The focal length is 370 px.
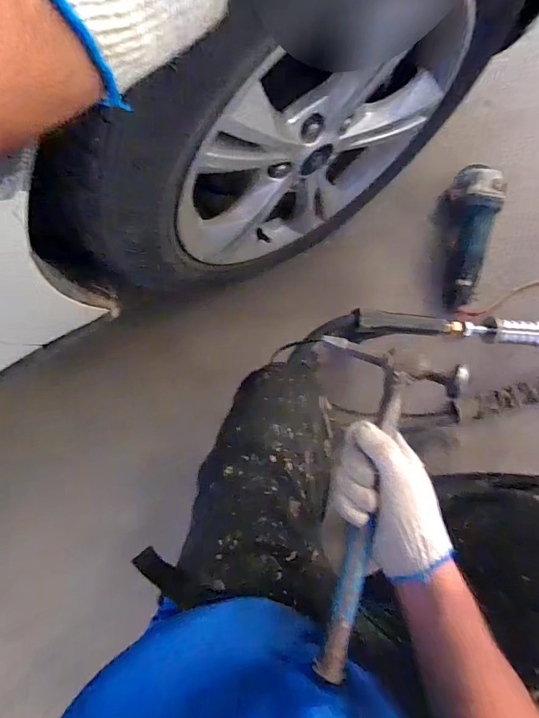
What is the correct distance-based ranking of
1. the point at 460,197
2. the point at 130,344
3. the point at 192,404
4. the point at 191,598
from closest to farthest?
1. the point at 191,598
2. the point at 460,197
3. the point at 130,344
4. the point at 192,404

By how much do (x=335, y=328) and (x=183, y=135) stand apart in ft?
1.26

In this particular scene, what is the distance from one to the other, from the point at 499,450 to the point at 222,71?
77.6 centimetres

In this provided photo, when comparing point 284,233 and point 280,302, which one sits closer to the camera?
point 284,233

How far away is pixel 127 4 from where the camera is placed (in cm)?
14.5

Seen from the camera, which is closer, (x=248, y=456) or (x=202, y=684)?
(x=202, y=684)

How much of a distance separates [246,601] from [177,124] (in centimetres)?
44.1

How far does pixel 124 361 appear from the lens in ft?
2.74

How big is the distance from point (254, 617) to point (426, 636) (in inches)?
6.00

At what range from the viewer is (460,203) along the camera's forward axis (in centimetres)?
68.2

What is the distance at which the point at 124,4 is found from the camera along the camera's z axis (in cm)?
14.3

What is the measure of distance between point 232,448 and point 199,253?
28.3cm

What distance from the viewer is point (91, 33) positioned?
0.14m

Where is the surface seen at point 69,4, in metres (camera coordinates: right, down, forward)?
(-0.070, -0.125, 0.130)

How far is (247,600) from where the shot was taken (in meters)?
0.36

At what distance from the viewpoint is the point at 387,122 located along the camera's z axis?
0.50m

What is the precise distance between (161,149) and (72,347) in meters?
0.54

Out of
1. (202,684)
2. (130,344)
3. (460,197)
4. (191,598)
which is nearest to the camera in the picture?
(202,684)

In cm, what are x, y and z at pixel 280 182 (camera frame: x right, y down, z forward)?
(1.5, -24.1, 50.4)

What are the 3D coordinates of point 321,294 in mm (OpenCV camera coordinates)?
(115, -143, 815)

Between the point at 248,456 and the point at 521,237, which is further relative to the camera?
the point at 521,237

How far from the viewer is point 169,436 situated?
0.92 meters

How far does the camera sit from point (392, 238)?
0.75 meters
